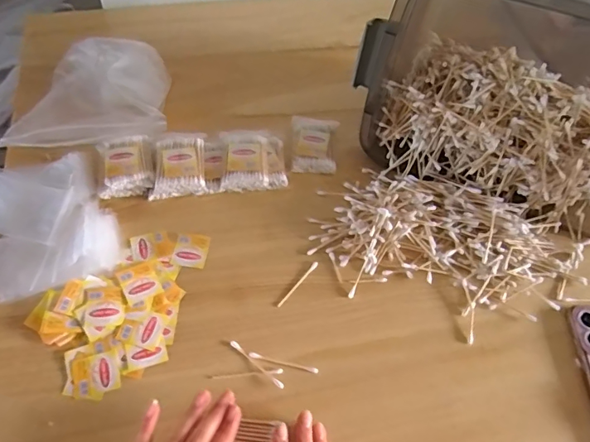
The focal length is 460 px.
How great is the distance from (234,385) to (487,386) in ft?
0.852

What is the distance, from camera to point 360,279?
53.1 centimetres

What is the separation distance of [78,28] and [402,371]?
2.145ft

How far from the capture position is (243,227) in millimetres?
563

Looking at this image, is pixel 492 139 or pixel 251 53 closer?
pixel 492 139

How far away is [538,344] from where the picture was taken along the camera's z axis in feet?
1.652

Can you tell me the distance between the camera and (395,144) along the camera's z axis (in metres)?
0.604

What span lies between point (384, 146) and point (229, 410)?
375 mm

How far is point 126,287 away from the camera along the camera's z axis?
50.1 centimetres

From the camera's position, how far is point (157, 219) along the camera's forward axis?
0.559 meters

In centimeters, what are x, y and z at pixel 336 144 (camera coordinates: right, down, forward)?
(5.7, -10.7, 64.7)

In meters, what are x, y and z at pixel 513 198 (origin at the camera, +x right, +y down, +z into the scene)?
(0.273, -0.029, 0.579)

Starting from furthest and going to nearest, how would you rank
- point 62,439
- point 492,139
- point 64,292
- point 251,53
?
point 251,53 → point 492,139 → point 64,292 → point 62,439

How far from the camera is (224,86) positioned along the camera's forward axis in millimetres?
667

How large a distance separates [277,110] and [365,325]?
0.328 meters

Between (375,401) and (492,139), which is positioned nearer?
(375,401)

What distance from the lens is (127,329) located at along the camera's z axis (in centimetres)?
48.4

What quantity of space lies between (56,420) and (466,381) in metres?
0.407

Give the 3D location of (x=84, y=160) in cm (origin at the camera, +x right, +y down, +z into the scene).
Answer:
(-26.4, -7.6, 58.3)

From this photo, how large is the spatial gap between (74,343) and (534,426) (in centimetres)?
47.0

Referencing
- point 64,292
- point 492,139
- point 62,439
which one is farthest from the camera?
point 492,139

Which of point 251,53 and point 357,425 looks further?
point 251,53

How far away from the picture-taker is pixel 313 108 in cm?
67.3
